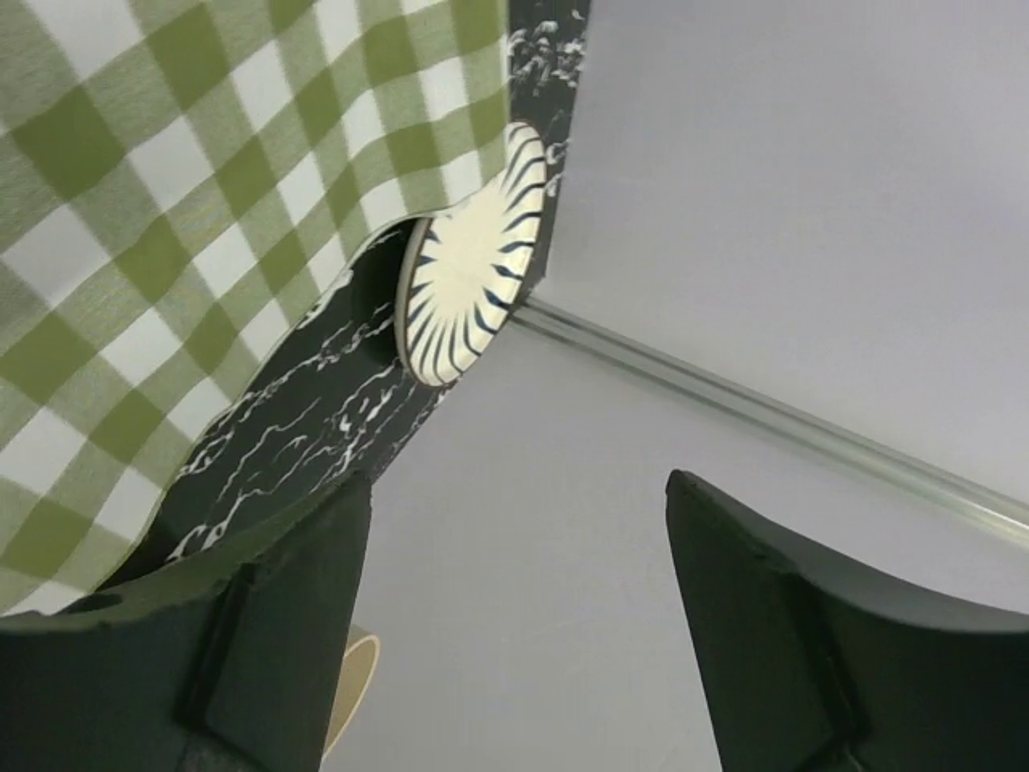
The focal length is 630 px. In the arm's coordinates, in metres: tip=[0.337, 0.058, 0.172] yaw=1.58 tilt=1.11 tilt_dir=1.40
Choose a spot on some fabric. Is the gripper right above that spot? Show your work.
Fabric: at (204, 156)
Going straight down, the gripper lands at: (37, 256)
Error right in the picture ≈ 0.066 m
Error up in the picture ≈ -0.011 m, ignoring height (the point only appears above the landing spot because of the viewpoint)
Picture right, in the arm's axes = (cos(yaw), sin(yaw)) = (cos(1.58), sin(1.58)) = (-0.009, 1.000)
Picture up, in the arm's axes = (-sin(yaw), cos(yaw)) = (-1.000, -0.009)
Move = error right × picture right + error up × picture up = 0.066 × (-0.009, 1.000) + (-0.011) × (-1.000, -0.009) = (0.010, 0.066) m
New position = tip + move = (0.337, 0.058) + (0.010, 0.066) = (0.347, 0.124) m
Length of the move = √(0.010² + 0.066²) = 0.067 m
Lined up (within 0.02 m)? 0.067 ≥ 0.02, so no
